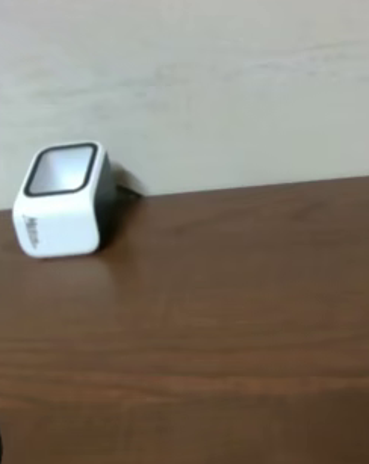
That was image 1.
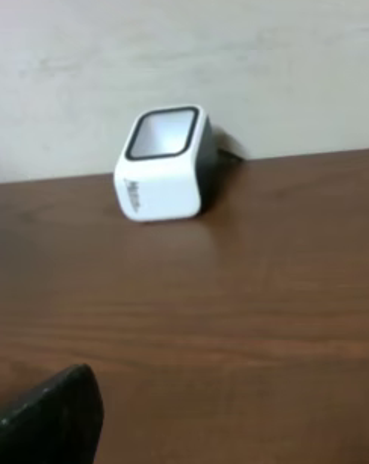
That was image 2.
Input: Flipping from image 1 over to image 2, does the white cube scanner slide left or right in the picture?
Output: right
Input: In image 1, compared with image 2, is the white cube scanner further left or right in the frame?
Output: left
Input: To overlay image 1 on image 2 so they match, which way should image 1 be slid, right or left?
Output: right
